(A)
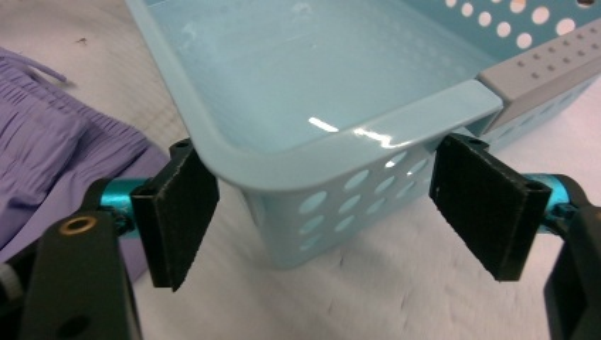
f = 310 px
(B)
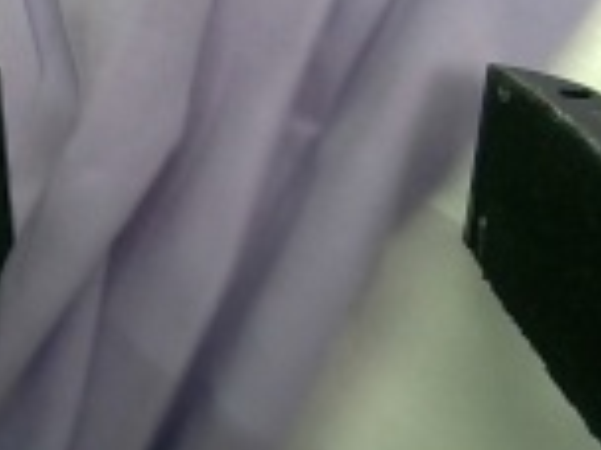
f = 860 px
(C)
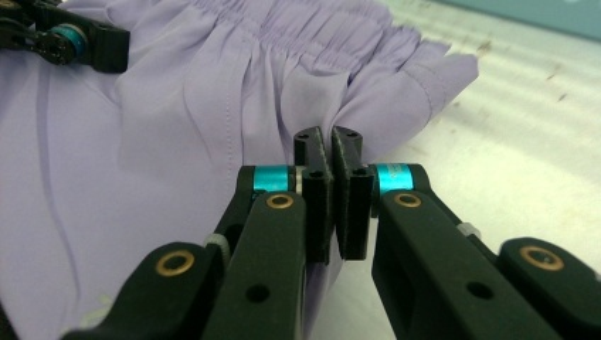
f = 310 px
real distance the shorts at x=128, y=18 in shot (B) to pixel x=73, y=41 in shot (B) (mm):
10
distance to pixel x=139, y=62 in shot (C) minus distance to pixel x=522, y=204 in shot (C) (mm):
37
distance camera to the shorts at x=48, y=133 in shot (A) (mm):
135
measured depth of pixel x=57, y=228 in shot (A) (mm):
64
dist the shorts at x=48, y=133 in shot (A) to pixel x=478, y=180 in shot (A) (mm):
168
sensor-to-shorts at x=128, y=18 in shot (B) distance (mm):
96
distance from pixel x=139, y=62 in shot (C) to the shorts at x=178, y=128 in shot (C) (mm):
49
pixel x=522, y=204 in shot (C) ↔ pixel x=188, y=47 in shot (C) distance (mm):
169
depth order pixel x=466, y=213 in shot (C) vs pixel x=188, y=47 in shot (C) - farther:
pixel x=188, y=47 in shot (C)
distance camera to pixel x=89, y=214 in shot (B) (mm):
95
